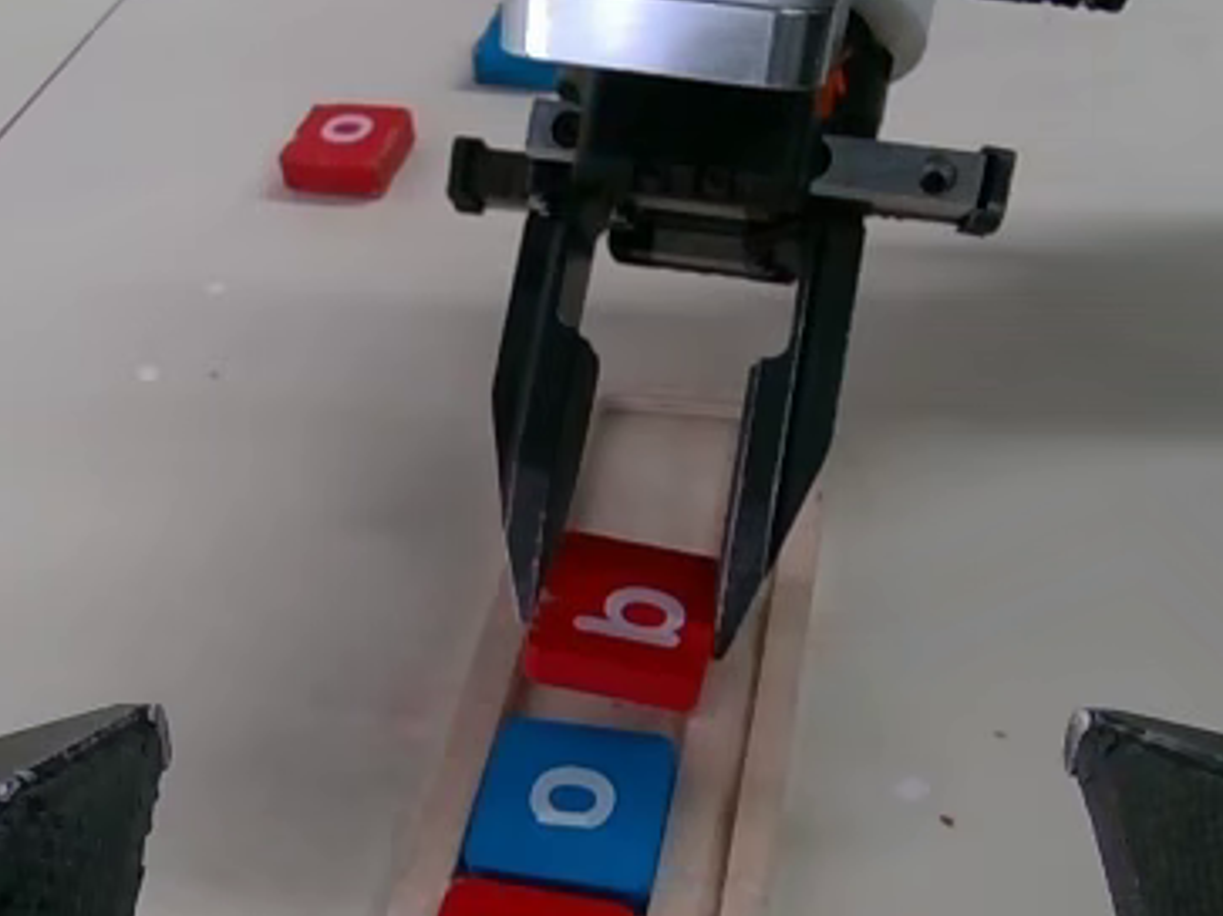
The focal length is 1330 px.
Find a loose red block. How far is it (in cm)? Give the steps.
Location: (348, 146)
Opposite edges: (281, 153), (409, 153)
Apparent size = 409 − 281 = 128 px
Actual size ≈ 3.4 cm
Depth = focal length × actual size ÷ apparent size = 1330 × 3.4 ÷ 128 = 35.3 cm
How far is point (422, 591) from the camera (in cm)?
26.0
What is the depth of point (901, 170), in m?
0.203
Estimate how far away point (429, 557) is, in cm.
26.6
